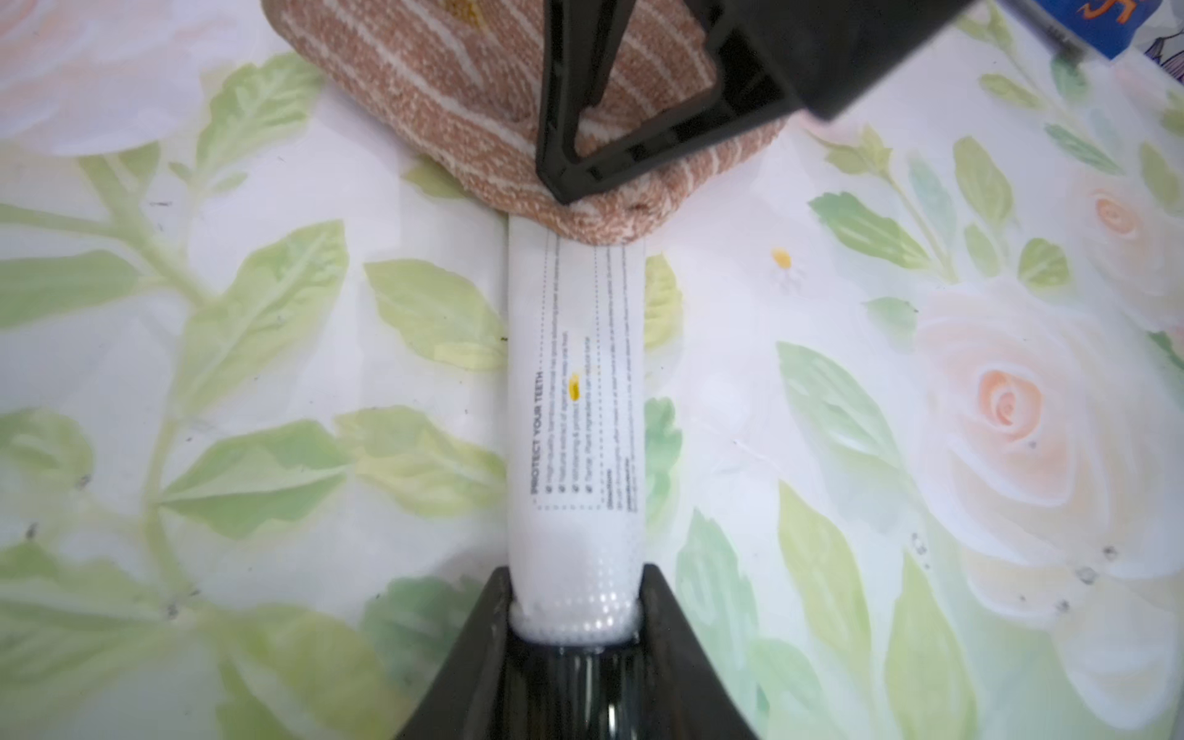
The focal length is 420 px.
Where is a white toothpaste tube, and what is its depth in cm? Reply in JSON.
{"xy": [577, 286], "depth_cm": 12.2}
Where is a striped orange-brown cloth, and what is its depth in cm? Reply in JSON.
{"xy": [438, 63], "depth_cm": 12.7}
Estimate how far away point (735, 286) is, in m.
0.14
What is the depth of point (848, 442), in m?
0.13
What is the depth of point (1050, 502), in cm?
13.6
